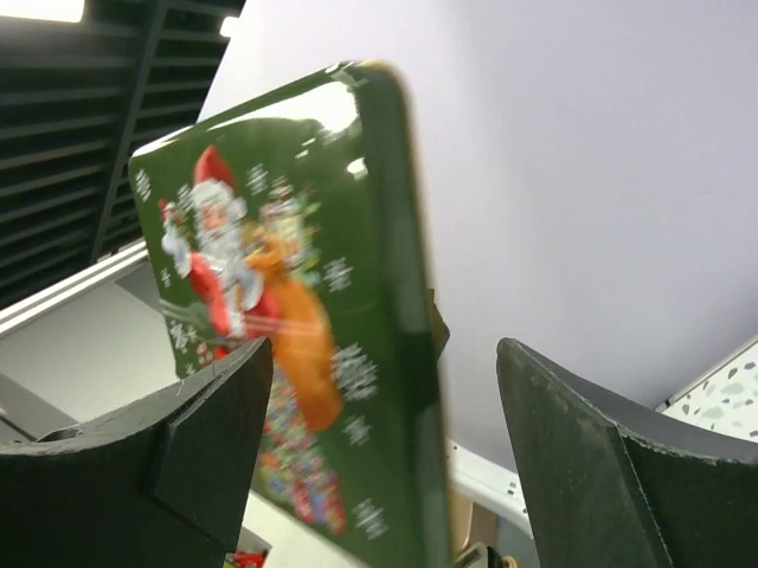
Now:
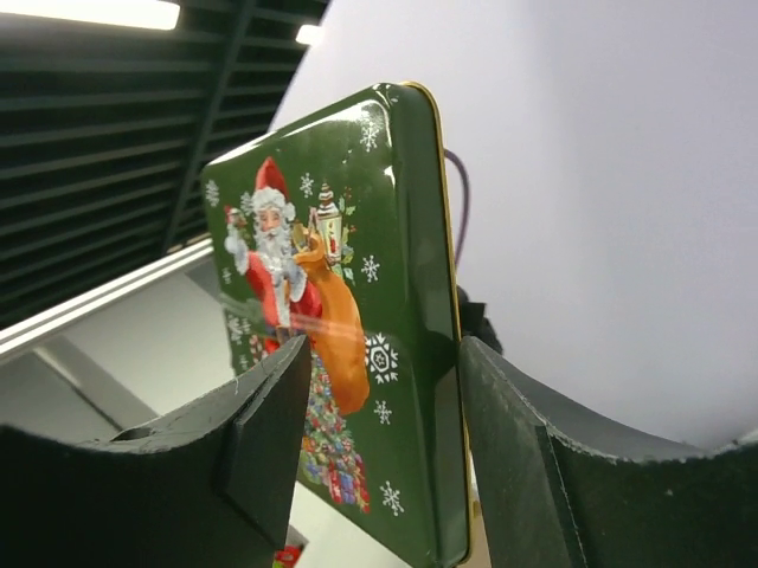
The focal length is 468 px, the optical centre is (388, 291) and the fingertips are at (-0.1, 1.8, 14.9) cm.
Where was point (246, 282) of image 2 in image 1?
[189, 285]
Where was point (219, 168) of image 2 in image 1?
[150, 158]
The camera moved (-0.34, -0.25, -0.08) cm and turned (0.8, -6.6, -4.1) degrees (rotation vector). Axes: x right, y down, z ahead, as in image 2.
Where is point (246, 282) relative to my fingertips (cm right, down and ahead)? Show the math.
Match in image 1: (189, 285)
Lens distortion: small
Without the rotation = (189, 285) rotated by (-0.8, 6.6, 4.1) degrees = (251, 280)
Shift in x = 251 - 246 = 5 px, too small to triangulate
Estimated depth ≈ 23.6 cm
Right of the camera = (x - centre x) * depth / focal length = (246 - 388) * 23.6 / 468 = -7.2 cm
Down from the camera = (y - centre y) * depth / focal length = (282 - 291) * 23.6 / 468 = -0.5 cm
Offset = (right, down, depth) - fingertips = (-7.2, -0.5, 23.6) - (-0.1, 1.8, 14.9) = (-7.1, -2.3, 8.7) cm
Between the fingers? no
